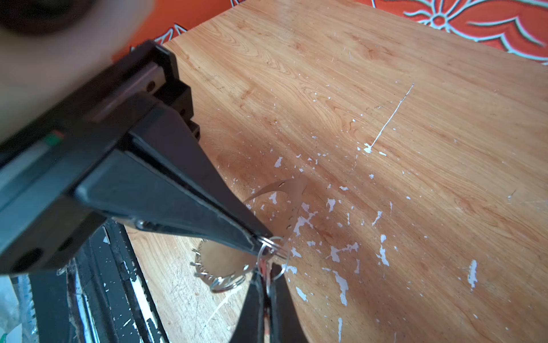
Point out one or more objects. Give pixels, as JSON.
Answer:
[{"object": "key ring", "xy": [274, 247]}]

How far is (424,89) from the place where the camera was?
349mm

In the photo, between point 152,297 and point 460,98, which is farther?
point 460,98

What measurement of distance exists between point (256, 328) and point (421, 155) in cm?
33.0

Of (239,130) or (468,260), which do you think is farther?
(239,130)

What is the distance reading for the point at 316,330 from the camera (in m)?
0.20

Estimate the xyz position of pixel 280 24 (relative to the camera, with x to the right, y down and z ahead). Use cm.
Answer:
(3.4, -35.6, 51.2)

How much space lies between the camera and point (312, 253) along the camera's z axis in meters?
0.24

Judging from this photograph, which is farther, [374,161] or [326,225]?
[374,161]

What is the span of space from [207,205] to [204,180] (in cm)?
1.1

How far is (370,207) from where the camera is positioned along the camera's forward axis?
0.841 feet

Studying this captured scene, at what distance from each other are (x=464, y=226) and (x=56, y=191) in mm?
359

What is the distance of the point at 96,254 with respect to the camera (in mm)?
264

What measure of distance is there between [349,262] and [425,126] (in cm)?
24.5

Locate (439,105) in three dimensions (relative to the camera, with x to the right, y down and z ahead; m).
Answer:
(0.293, -0.098, 0.327)

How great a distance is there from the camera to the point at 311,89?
14.90 inches

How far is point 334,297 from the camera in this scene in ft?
0.70

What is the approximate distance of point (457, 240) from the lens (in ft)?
0.75
